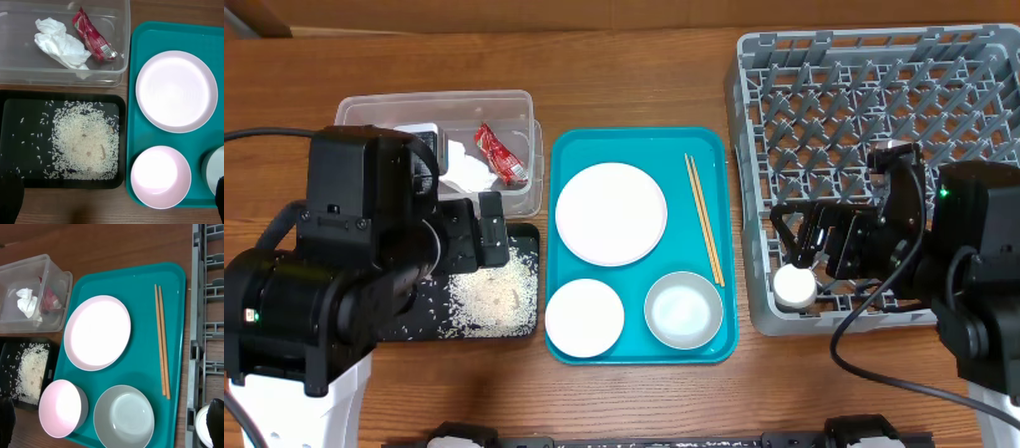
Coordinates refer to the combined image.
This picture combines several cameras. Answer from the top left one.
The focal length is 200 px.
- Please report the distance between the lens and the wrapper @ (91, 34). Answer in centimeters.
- around 44 cm
